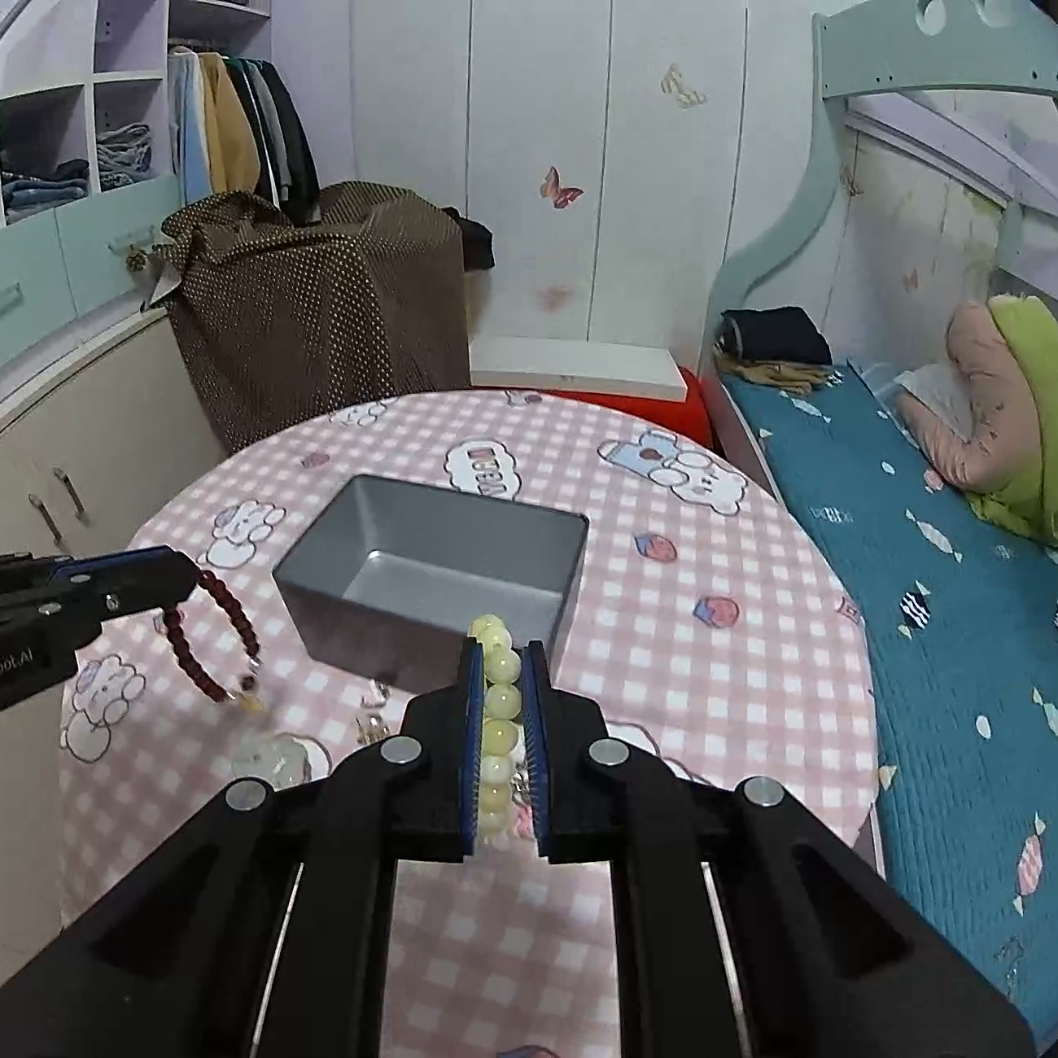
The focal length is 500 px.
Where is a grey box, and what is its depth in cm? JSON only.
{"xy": [384, 582], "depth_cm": 31.8}
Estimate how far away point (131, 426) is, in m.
0.764
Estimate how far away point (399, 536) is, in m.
0.323
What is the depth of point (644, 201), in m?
1.188
